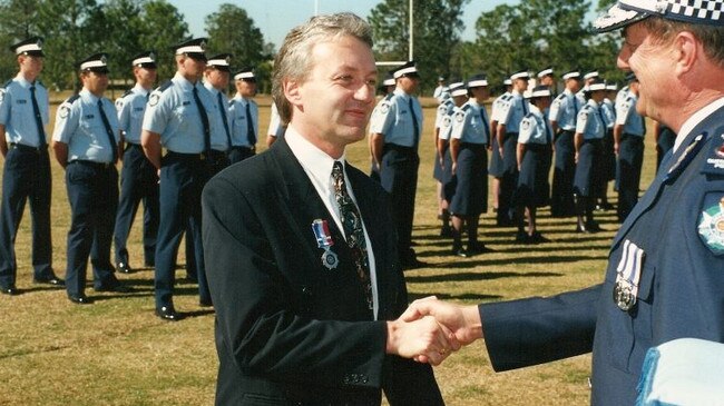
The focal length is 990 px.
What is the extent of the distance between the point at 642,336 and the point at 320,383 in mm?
758

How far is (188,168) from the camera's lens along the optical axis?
26.9 feet

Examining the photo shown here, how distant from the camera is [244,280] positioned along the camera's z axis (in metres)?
2.29

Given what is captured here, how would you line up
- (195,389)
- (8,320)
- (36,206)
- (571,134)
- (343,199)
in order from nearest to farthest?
(343,199) → (195,389) → (8,320) → (36,206) → (571,134)

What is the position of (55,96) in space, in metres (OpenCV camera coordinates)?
(-21.73, -7.57, 70.25)

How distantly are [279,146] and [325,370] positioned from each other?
25.5 inches

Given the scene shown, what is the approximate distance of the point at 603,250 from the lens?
11758mm

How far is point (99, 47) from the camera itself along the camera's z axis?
73.3 m

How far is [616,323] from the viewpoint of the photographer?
7.07ft

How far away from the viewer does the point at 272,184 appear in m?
2.48

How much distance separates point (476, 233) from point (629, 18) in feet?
30.6

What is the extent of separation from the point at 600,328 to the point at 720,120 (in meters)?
0.53

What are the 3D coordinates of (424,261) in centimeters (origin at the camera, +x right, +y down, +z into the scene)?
(69, 64, 1080)

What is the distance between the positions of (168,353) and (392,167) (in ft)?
14.6

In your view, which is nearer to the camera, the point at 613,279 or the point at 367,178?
the point at 613,279

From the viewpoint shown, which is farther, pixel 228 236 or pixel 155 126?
pixel 155 126

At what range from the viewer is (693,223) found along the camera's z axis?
1817 millimetres

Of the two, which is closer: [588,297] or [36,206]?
[588,297]

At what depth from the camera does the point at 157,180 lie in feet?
34.4

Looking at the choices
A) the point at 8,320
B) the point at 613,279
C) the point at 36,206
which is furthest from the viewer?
the point at 36,206

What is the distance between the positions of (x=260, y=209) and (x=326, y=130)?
0.32m

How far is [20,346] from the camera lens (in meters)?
7.05

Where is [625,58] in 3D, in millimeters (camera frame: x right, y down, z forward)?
(619, -340, 2332)
